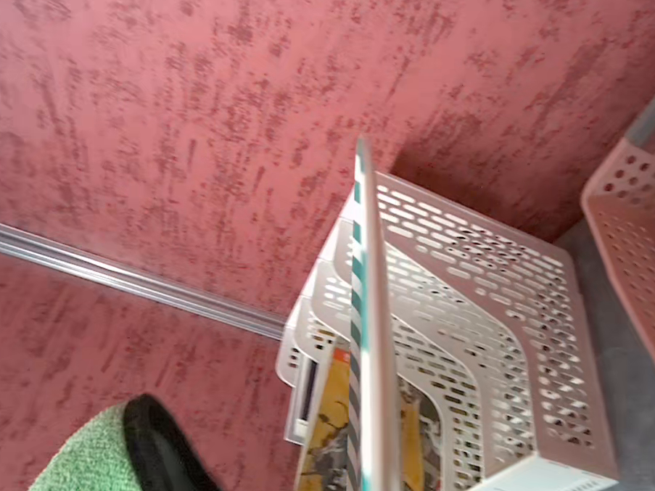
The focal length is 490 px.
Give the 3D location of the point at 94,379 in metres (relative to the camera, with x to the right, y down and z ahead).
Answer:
(-0.387, 0.216, 0.867)

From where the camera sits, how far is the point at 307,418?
59.5 cm

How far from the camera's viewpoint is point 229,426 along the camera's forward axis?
890 mm

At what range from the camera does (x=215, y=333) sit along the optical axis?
0.966m

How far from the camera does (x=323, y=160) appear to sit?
627 millimetres

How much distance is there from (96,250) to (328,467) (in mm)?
594

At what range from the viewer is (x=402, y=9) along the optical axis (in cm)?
45.9

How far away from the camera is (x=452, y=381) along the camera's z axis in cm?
60.1

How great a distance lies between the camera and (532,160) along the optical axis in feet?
1.820

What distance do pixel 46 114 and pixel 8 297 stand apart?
378 millimetres

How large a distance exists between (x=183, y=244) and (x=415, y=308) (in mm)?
458

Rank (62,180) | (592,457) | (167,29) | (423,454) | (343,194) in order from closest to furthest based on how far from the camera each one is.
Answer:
(592,457) → (167,29) → (423,454) → (343,194) → (62,180)

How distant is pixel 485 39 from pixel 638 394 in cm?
34.0

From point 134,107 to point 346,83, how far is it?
265 mm

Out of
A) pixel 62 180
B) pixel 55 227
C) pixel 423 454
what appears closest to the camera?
pixel 423 454

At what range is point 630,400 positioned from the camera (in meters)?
0.413

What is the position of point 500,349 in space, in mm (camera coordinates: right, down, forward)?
(209, 117, 554)

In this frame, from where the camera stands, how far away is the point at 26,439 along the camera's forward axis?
0.800 m

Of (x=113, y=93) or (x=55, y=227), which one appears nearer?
(x=113, y=93)

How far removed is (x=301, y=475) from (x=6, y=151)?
582 mm

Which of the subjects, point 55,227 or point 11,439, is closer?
point 11,439

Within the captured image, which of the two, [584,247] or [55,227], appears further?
[55,227]

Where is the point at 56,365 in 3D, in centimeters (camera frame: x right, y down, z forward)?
(-44.4, 19.0, 86.3)
